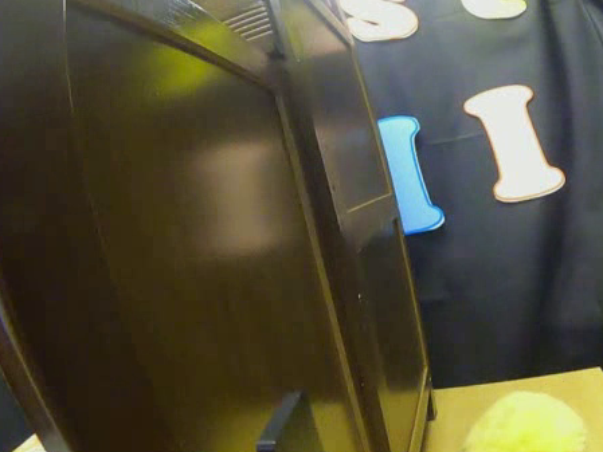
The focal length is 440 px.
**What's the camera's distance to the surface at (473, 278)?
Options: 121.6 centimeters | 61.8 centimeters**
61.8 centimeters

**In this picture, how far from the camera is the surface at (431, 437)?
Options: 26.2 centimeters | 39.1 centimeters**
39.1 centimeters

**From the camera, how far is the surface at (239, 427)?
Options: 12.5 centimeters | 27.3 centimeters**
12.5 centimeters

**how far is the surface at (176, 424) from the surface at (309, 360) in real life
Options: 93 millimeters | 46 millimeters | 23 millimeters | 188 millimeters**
93 millimeters

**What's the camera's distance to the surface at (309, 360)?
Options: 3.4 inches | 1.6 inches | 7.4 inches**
7.4 inches

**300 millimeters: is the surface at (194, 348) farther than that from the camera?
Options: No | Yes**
No

